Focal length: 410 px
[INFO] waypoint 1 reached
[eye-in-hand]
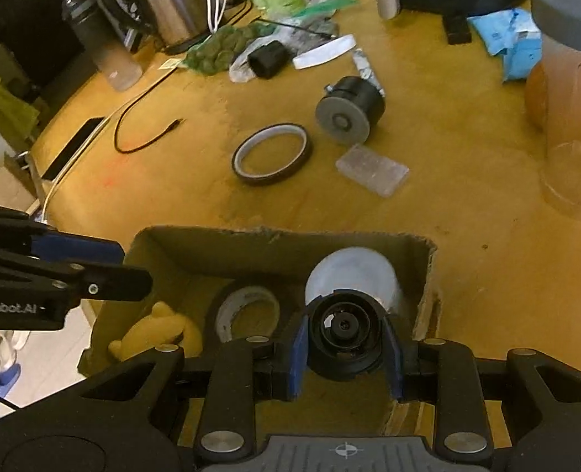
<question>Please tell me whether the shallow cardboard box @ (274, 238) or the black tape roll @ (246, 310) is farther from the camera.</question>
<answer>black tape roll</answer>
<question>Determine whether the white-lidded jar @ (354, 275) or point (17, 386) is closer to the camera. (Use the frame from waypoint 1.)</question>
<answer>white-lidded jar @ (354, 275)</answer>
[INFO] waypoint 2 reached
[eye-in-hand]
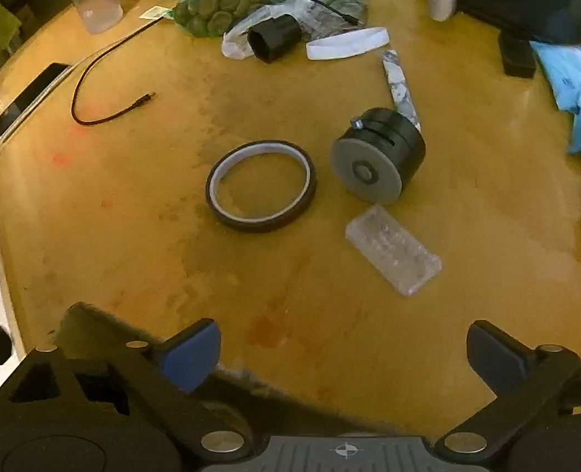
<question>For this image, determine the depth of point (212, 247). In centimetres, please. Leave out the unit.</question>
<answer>31.3</answer>
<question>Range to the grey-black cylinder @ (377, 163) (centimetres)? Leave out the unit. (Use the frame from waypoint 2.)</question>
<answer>26.4</answer>
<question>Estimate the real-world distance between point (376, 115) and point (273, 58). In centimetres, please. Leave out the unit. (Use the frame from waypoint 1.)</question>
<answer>23.0</answer>
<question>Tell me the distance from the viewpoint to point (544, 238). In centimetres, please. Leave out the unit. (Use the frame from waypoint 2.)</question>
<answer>25.6</answer>
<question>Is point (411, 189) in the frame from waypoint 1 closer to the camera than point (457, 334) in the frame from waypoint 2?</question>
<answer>no</answer>
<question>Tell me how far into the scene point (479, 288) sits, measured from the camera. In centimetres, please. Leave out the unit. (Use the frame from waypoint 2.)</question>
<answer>25.1</answer>
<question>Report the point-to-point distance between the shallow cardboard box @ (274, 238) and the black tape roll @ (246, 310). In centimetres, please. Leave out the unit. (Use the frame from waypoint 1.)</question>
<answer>8.4</answer>
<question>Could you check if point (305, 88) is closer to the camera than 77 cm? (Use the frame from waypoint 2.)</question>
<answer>yes</answer>
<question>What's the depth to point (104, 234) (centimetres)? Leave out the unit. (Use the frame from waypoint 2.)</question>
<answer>34.7</answer>
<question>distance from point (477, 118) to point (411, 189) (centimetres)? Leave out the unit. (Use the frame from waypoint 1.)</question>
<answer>10.9</answer>
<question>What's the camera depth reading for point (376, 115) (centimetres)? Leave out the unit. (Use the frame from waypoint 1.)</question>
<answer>37.3</answer>
